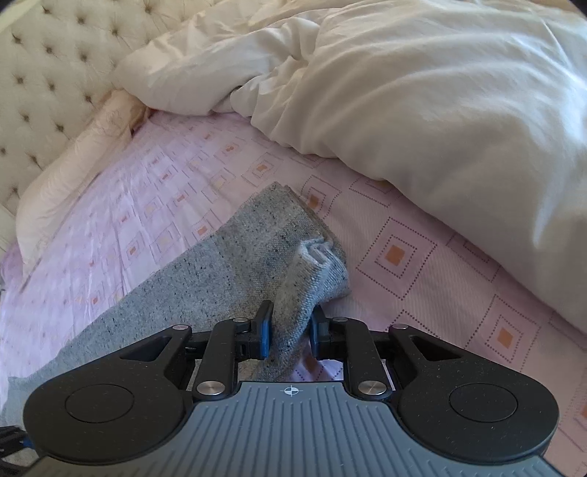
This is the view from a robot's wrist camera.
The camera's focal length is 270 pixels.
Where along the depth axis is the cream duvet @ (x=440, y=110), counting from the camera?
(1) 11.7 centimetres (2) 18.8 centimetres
1
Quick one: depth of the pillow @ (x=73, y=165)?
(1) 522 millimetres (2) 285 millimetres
1
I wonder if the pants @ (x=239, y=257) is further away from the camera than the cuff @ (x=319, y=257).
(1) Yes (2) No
1
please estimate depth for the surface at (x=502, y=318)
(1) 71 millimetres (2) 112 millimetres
2
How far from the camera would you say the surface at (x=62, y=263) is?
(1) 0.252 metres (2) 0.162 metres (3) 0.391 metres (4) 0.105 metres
3
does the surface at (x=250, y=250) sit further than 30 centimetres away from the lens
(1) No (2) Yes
1
